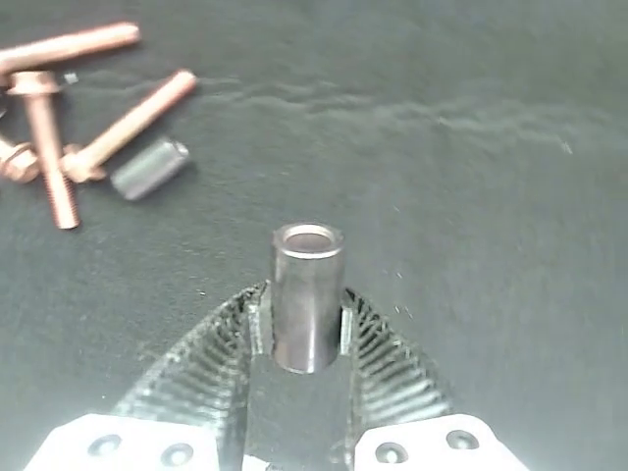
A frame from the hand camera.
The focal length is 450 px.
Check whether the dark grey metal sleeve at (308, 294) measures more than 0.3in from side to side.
Yep

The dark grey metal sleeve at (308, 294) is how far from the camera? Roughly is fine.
11cm

